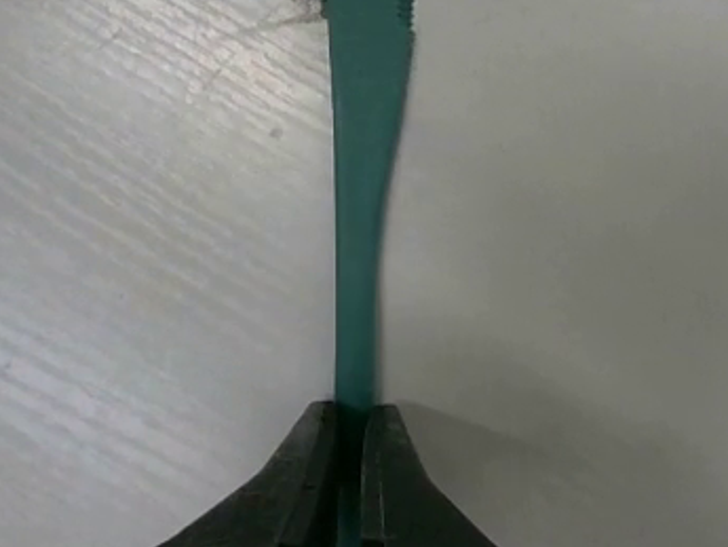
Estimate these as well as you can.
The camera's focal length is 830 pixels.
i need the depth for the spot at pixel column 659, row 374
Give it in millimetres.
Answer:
144 mm.
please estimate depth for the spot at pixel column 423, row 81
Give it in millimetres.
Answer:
It's roughly 139 mm from the lens.
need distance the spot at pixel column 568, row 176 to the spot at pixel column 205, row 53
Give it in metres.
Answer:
~0.064 m
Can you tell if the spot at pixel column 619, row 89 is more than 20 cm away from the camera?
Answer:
No.
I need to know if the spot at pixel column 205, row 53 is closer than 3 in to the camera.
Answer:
No.
